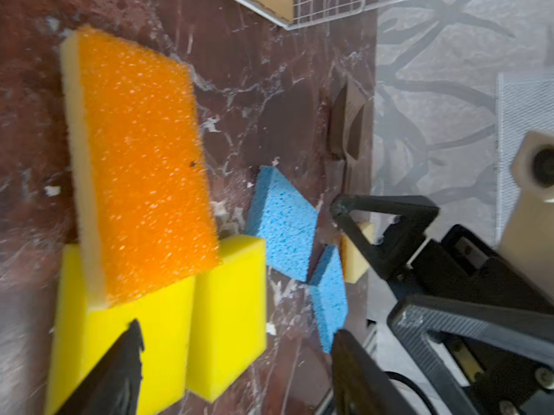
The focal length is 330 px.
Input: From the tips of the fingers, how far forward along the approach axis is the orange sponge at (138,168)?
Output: 7.6 centimeters
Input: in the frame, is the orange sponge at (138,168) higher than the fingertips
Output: Yes
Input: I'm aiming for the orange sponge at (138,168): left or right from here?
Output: Left
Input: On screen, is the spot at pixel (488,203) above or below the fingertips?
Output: Above
